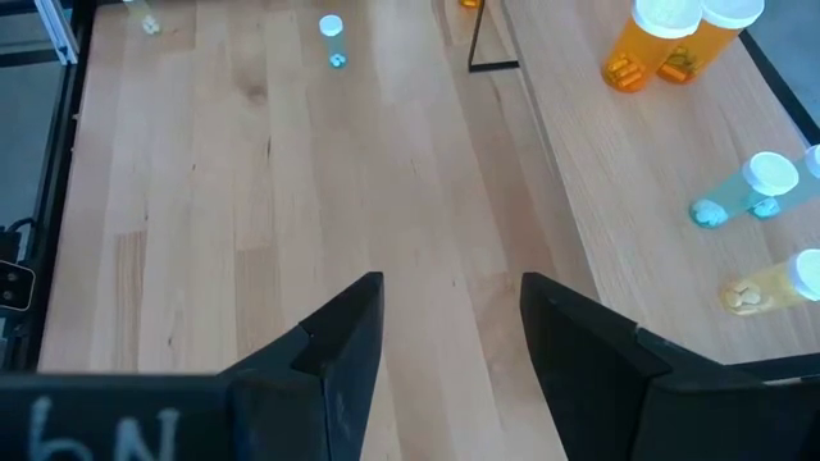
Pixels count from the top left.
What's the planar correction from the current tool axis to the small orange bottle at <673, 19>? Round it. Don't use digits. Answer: right: eighteen centimetres / up: nine centimetres
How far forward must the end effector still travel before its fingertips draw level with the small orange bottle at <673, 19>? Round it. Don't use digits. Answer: twenty-three centimetres
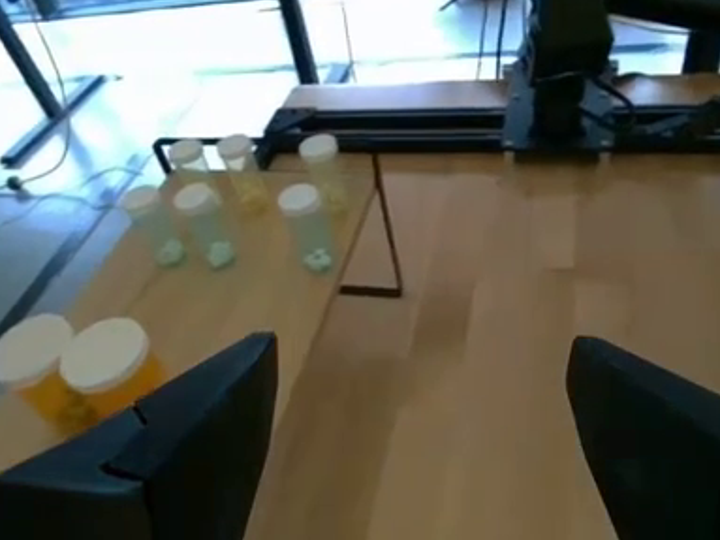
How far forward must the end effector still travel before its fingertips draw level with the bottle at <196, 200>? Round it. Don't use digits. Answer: thirty centimetres
